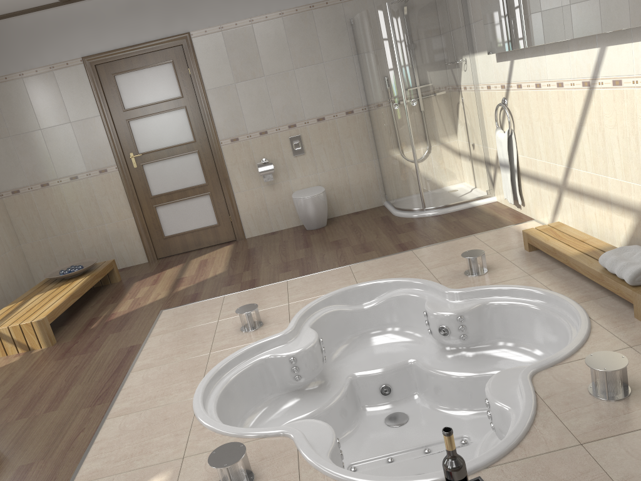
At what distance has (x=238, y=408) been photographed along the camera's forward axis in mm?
3131

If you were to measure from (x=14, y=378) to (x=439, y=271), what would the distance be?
2.92m

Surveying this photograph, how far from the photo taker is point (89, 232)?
19.1 feet

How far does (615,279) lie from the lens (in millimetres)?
2759

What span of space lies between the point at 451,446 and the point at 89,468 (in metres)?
1.68

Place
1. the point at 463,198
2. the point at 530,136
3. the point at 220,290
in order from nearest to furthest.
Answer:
the point at 530,136 < the point at 220,290 < the point at 463,198

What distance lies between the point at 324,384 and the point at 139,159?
338cm

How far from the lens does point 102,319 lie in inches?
175

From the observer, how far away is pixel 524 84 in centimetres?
398

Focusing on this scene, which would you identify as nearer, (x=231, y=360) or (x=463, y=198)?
(x=231, y=360)

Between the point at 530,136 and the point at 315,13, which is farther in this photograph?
the point at 315,13

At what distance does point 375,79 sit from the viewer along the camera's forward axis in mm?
5079

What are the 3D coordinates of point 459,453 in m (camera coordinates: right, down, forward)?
(0.74, 1.14, 2.96)

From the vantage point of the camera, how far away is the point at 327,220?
589cm

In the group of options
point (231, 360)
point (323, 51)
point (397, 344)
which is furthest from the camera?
point (323, 51)

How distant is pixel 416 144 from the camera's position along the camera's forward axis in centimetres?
502

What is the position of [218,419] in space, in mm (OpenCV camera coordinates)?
(-501, 875, 2717)

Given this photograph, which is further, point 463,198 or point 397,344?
point 463,198

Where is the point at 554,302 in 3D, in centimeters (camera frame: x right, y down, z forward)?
(127, 34, 302)

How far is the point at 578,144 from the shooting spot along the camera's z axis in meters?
3.45

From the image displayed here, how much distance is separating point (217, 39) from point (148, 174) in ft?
5.03

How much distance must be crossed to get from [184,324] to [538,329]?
7.65 ft

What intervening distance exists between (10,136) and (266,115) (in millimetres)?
2539
